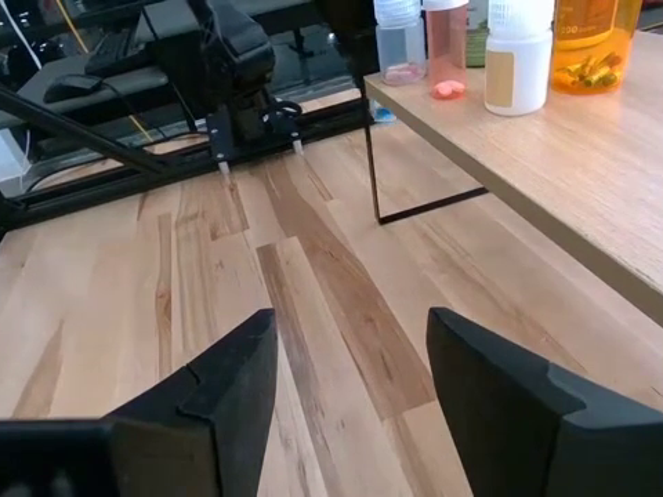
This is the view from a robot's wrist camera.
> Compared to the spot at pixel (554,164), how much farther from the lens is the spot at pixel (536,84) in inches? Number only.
1.5
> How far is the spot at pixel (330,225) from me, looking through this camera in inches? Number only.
18.7
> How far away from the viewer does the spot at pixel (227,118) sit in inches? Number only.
27.8
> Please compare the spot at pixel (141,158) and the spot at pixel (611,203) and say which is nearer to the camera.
spot at pixel (611,203)
